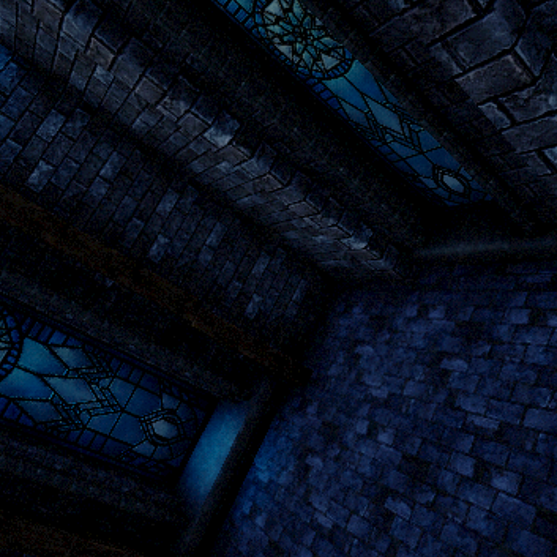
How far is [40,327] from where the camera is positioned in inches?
245

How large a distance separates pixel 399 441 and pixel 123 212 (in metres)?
4.16

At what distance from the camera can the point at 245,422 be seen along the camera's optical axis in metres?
6.57

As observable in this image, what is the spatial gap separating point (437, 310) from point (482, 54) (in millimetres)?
3387

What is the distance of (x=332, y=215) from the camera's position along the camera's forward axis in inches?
222

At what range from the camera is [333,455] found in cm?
575

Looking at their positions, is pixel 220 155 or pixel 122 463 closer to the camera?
pixel 220 155

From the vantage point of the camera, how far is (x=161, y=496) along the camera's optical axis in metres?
6.38

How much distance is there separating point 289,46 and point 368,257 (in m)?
2.68

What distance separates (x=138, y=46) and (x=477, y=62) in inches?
124

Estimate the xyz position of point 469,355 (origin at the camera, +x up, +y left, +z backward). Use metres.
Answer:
(-0.78, -1.93, -4.91)

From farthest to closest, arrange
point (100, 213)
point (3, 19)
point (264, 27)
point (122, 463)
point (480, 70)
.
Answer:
point (122, 463) → point (100, 213) → point (3, 19) → point (264, 27) → point (480, 70)

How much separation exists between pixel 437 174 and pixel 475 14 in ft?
7.65

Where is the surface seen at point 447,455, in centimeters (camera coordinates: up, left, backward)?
(-164, -157, -450)

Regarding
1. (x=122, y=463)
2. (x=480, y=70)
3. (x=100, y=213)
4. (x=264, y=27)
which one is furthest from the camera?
(x=122, y=463)

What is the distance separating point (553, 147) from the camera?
10.0ft

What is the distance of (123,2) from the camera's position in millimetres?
4383

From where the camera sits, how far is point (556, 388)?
3978 millimetres

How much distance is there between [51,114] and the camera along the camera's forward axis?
5.98 meters

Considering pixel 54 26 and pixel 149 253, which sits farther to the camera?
pixel 149 253

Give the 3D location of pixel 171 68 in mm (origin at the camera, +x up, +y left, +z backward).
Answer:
(1927, 967, -4851)

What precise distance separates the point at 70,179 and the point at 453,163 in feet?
13.9

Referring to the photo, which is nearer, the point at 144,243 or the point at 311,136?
the point at 311,136
